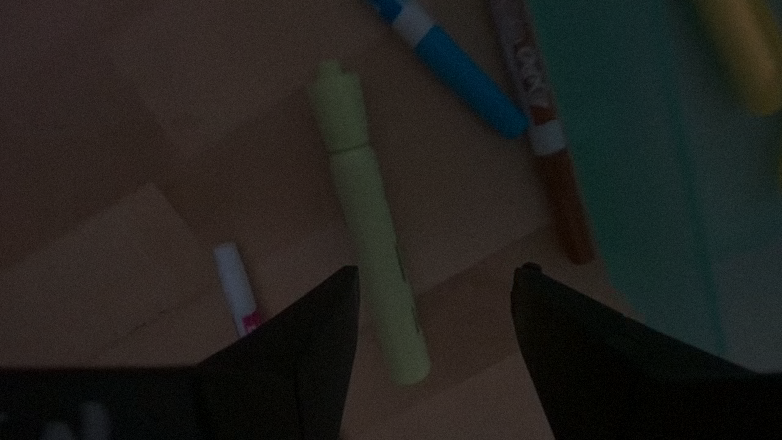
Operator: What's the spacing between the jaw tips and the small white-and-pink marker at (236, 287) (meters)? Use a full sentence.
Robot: The gap between the jaw tips and the small white-and-pink marker at (236, 287) is about 0.080 meters.
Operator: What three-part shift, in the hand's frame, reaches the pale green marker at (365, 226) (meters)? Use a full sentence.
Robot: Your fingertips get to the pale green marker at (365, 226) if you move the hand 0.019 meters left, 0.004 meters up and 0.033 meters forward.
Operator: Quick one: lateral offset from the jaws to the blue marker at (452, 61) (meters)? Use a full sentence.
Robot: Seen from the wrist camera, the blue marker at (452, 61) is offset from the fingertips by 0.010 meters right.
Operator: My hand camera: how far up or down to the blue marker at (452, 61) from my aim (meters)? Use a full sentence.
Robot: Seen from the wrist camera, the blue marker at (452, 61) sits off the gripper axis vertically, at 0.058 meters up.
